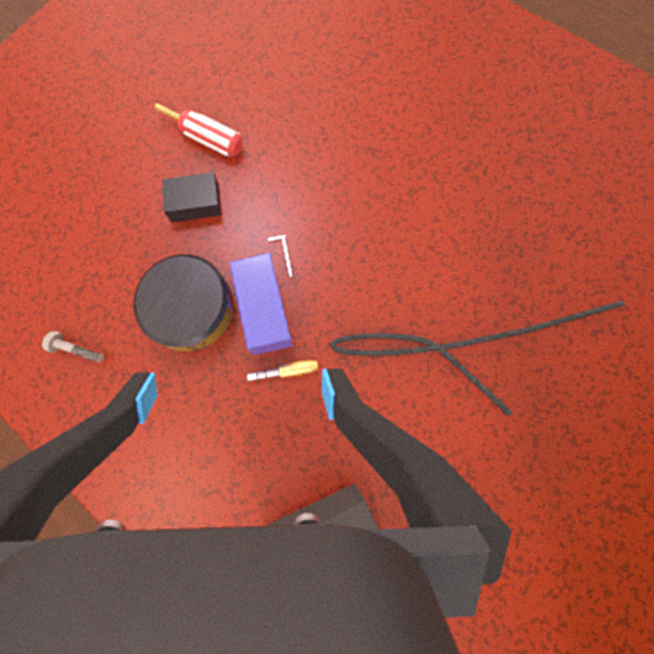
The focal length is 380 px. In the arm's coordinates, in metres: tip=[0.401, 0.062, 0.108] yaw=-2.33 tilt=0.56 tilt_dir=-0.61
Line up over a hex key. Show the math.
Hex key: at (286, 252)
Where the gripper would land: (276, 393)
Gap right in the image ≈ 0.013 m
Gap up in the image ≈ 0.133 m
Image right, in the arm's axes = (cos(yaw), sin(yaw)) = (cos(-2.33), sin(-2.33)) = (-0.688, -0.725)
Image up, in the arm's axes = (-sin(yaw), cos(yaw)) = (0.725, -0.688)
Move = gap right * image right + gap up * image up = 0.013 * (-0.688, -0.725) + 0.133 * (0.725, -0.688) = (0.087, -0.101) m
New position = tip + move = (0.401, 0.062) + (0.087, -0.101) = (0.488, -0.039) m
Distance to move = sqrt(0.087^2 + (-0.101)^2) = 0.133 m
Lined up already (within 0.02 m)? 0.133 >= 0.02, so no
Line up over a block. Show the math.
Block: at (259, 305)
Where the gripper would land: (276, 393)
Gap right in the image ≈ -0.009 m
Gap up in the image ≈ 0.071 m
Image right, in the arm's axes = (cos(yaw), sin(yaw)) = (cos(-2.33), sin(-2.33)) = (-0.688, -0.725)
Image up, in the arm's axes = (-sin(yaw), cos(yaw)) = (0.725, -0.688)
Move = gap right * image right + gap up * image up = -0.009 * (-0.688, -0.725) + 0.071 * (0.725, -0.688) = (0.058, -0.042) m
New position = tip + move = (0.401, 0.062) + (0.058, -0.042) = (0.459, 0.020) m
Distance to move = sqrt(0.058^2 + (-0.042)^2) = 0.072 m
Lined up already (within 0.02 m)? 0.072 >= 0.02, so no
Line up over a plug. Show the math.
Plug: at (287, 370)
Where the gripper would land: (276, 393)
Gap right in the image ≈ 0.011 m
Gap up in the image ≈ 0.019 m
Image right, in the arm's axes = (cos(yaw), sin(yaw)) = (cos(-2.33), sin(-2.33)) = (-0.688, -0.725)
Image up, in the arm's axes = (-sin(yaw), cos(yaw)) = (0.725, -0.688)
Move = gap right * image right + gap up * image up = 0.011 * (-0.688, -0.725) + 0.019 * (0.725, -0.688) = (0.006, -0.021) m
New position = tip + move = (0.401, 0.062) + (0.006, -0.021) = (0.407, 0.041) m
Distance to move = sqrt(0.006^2 + (-0.021)^2) = 0.022 m
Lined up already (within 0.02 m)? 0.022 >= 0.02, so no
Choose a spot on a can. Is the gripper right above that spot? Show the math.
Can: at (182, 303)
Where the gripper would land: (276, 393)
Gap right in the image ≈ -0.078 m
Gap up in the image ≈ 0.078 m
Image right, in the arm's axes = (cos(yaw), sin(yaw)) = (cos(-2.33), sin(-2.33)) = (-0.688, -0.725)
Image up, in the arm's axes = (-sin(yaw), cos(yaw)) = (0.725, -0.688)
Move = gap right * image right + gap up * image up = -0.078 * (-0.688, -0.725) + 0.078 * (0.725, -0.688) = (0.110, 0.003) m
New position = tip + move = (0.401, 0.062) + (0.110, 0.003) = (0.511, 0.065) m
Distance to move = sqrt(0.110^2 + 0.003^2) = 0.110 m
Lined up (within 0.02 m)? 0.110 >= 0.02, so no
